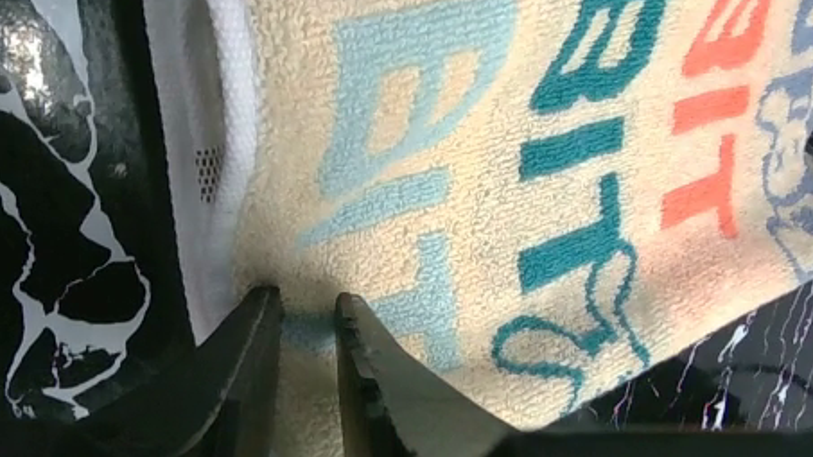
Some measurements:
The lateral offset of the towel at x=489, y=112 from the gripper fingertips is 39 mm right.
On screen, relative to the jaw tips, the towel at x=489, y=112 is higher.
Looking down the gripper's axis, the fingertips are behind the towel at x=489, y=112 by 33 mm.
